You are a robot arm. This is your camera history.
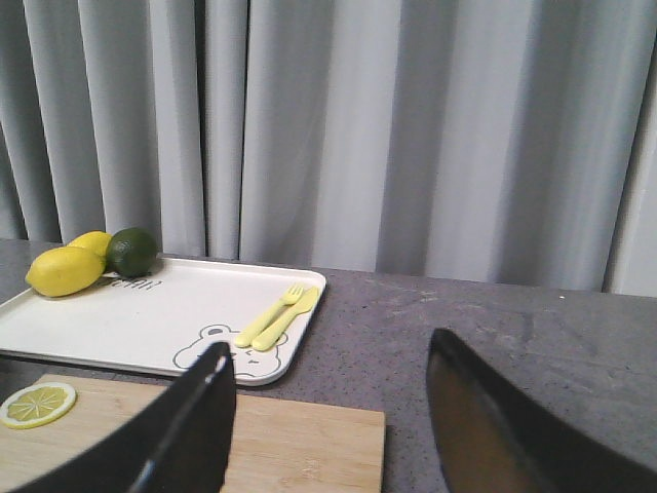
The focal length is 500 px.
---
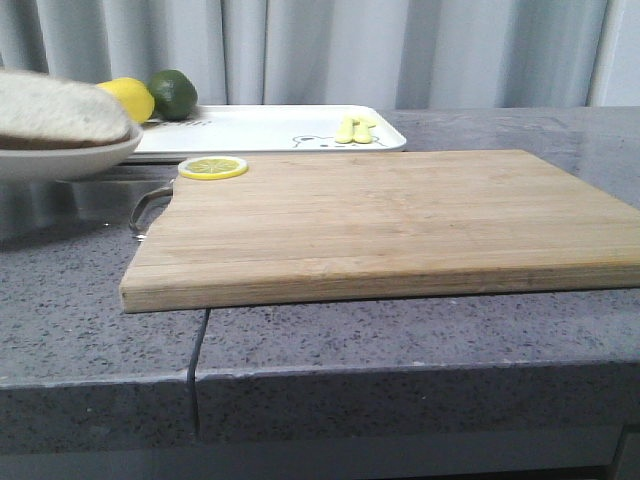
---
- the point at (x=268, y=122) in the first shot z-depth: 74cm
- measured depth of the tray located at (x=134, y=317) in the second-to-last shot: 62cm
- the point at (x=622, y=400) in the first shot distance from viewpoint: 49cm
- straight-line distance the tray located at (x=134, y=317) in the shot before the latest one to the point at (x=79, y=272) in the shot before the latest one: 11cm
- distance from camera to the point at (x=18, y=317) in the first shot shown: 61cm
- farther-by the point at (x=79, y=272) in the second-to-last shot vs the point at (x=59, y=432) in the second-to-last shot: 24cm
